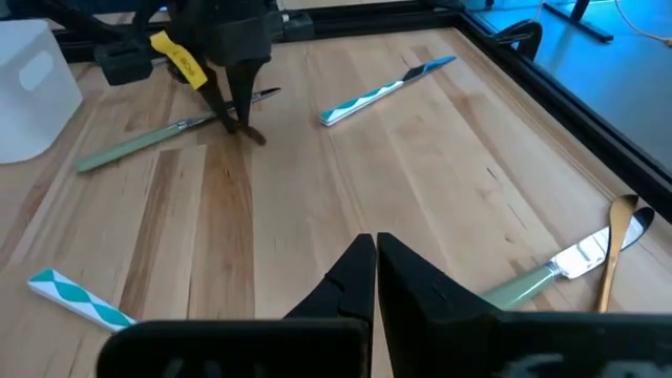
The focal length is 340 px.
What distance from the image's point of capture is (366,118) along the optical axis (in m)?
0.367

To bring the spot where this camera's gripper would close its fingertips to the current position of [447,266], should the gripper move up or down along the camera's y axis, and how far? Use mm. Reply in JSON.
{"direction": "down", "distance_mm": 36}

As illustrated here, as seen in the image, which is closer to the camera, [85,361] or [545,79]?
[85,361]

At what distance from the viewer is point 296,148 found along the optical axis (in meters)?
0.332

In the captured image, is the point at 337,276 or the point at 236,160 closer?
the point at 337,276

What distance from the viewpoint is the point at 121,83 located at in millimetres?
263

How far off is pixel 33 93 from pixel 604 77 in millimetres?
2772

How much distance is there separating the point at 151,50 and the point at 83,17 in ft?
0.864

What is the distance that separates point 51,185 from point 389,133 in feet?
1.030

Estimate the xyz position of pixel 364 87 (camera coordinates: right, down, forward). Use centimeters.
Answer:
(2.8, -12.3, 41.2)

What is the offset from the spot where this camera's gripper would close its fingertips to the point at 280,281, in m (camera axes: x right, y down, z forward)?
(-0.053, 0.045, 0.125)

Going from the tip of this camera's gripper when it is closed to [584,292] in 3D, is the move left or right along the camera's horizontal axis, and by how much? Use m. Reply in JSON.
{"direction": "right", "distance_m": 0.152}

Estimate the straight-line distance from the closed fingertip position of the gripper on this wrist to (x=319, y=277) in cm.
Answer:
13.7

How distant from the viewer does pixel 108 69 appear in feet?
0.835

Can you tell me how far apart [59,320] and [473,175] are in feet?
1.069

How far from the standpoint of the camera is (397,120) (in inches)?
14.36

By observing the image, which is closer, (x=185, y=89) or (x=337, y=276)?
(x=337, y=276)

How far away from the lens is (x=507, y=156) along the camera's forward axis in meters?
0.322

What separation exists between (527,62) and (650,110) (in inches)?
83.87

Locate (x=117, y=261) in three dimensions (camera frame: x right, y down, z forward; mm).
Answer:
(-163, 52, 245)

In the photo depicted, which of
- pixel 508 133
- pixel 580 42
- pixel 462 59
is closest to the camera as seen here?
pixel 508 133

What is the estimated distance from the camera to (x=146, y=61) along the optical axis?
0.878 feet

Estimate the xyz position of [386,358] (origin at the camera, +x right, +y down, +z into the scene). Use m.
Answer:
(0.026, 0.100, 0.200)

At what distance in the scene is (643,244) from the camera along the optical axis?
0.828 feet

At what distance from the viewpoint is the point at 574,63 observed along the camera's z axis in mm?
2299

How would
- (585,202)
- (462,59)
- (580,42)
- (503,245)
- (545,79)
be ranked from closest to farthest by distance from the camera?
1. (503,245)
2. (585,202)
3. (545,79)
4. (462,59)
5. (580,42)

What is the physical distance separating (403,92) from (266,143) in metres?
0.174
